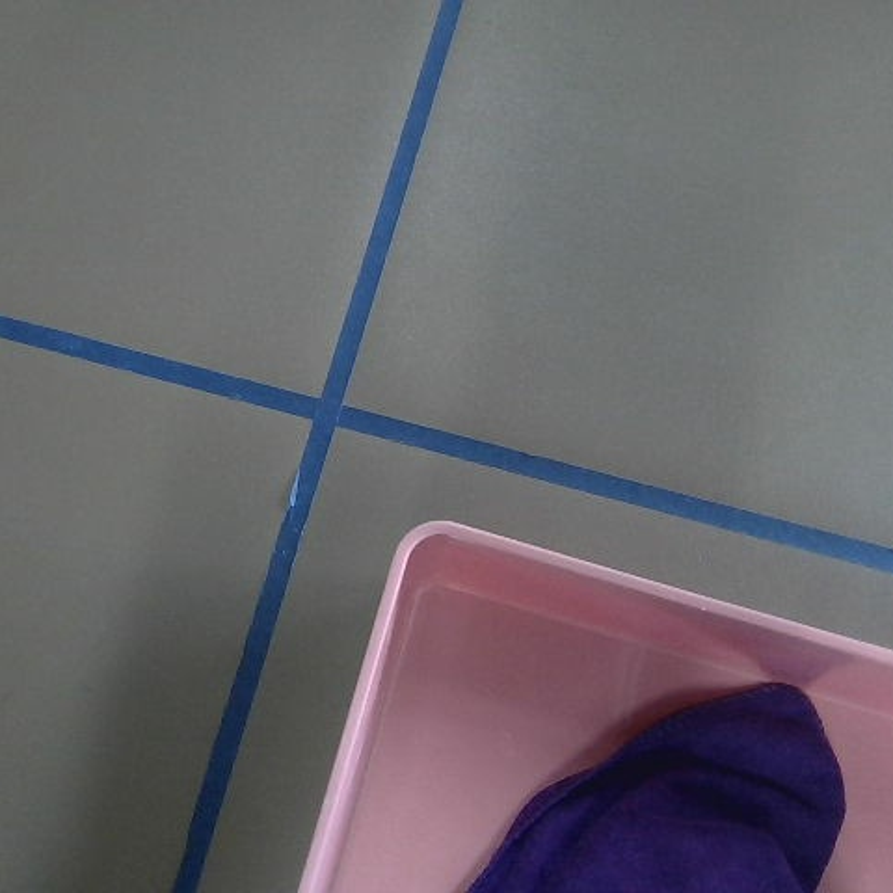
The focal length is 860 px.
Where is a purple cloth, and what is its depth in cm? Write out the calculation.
Pixel: (722, 800)
Endpoints: (544, 788), (841, 788)
Span in the image = 841 - 544 = 297 px
Real span ~ 11.4 cm
Depth = focal length * real span / span in the image = 860 * 11.4 / 297 = 33.0 cm
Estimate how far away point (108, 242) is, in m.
0.40
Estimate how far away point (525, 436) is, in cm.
37.8
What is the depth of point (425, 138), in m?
0.41
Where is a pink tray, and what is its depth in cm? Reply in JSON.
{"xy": [519, 659], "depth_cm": 35.5}
